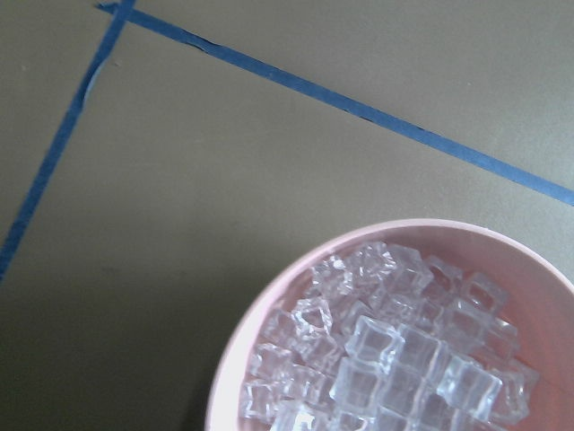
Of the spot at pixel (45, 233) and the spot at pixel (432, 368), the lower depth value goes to the spot at pixel (432, 368).
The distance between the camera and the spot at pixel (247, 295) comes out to 29 cm.
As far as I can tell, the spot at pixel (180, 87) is 30 cm from the camera.
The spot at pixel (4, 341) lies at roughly 28 cm from the camera.
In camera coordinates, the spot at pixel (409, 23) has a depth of 31 cm.
